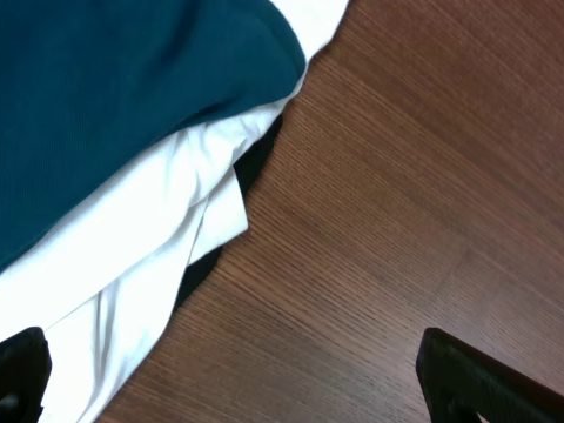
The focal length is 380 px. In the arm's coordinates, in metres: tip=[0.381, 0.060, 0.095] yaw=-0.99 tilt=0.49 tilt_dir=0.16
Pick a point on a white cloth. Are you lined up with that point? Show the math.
White cloth: pixel (161, 213)
Spot straight below the gripper: (190, 275)
Error right in the image ≈ -0.015 m
Error up in the image ≈ 0.033 m
Image right, in the arm's axes = (cos(yaw), sin(yaw)) = (cos(-0.99), sin(-0.99)) = (0.549, -0.836)
Image up, in the arm's axes = (-sin(yaw), cos(yaw)) = (0.836, 0.549)
Move = error right × image right + error up × image up = -0.015 × (0.549, -0.836) + 0.033 × (0.836, 0.549) = (0.019, 0.031) m
Goal = tip + move = (0.381, 0.060) + (0.019, 0.031) = (0.400, 0.091) m
Length of the move = √(0.019² + 0.031²) = 0.036 m
Lined up (within 0.02 m)? 0.036 ≥ 0.02, so no
